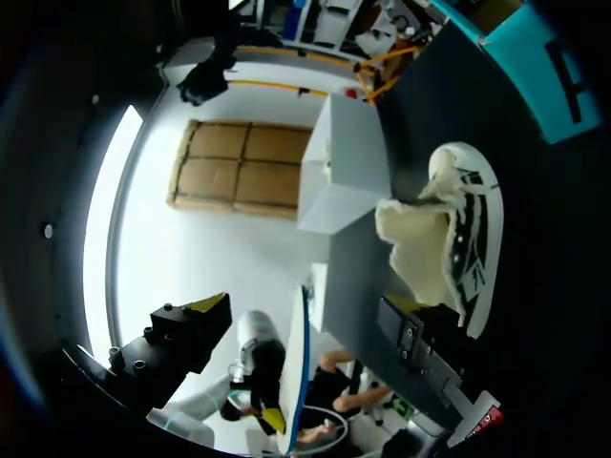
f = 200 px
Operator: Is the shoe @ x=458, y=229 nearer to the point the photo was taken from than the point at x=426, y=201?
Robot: Yes.
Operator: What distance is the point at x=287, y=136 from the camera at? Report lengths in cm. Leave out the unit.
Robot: 156.6
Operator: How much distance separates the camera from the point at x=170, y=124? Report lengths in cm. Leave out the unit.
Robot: 158.7
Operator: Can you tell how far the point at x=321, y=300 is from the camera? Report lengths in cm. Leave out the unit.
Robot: 124.0
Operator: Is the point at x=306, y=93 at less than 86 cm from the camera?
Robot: No.
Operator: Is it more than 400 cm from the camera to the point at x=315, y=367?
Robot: No.
